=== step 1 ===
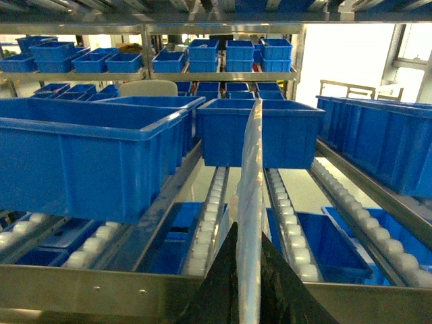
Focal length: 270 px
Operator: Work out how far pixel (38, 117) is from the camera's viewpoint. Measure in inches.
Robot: 30.9
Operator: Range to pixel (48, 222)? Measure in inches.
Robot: 20.2
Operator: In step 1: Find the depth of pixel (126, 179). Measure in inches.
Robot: 17.6
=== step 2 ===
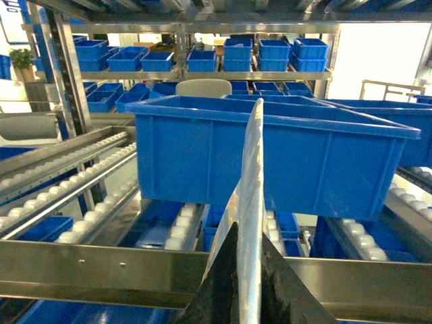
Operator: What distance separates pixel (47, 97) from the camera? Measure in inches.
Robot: 41.4
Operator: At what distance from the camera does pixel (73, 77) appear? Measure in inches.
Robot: 40.8
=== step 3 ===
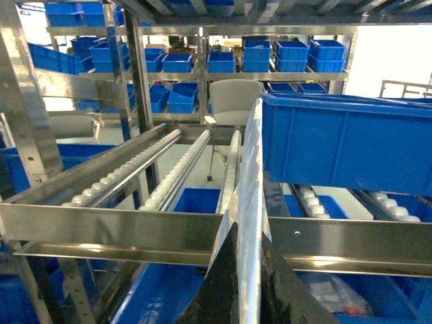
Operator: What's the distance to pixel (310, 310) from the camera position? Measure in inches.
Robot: 2.5
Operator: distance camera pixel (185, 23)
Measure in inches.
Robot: 43.7
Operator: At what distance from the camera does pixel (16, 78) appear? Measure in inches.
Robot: 19.7
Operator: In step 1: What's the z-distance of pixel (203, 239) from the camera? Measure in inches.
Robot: 17.7
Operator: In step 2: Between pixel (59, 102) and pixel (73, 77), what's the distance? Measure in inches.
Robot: 5.5
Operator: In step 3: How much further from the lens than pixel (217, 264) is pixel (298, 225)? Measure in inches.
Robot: 14.6
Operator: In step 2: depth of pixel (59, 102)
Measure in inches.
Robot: 43.3
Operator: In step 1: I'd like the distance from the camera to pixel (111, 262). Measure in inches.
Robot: 14.2
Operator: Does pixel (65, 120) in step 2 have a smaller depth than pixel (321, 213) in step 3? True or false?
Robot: false
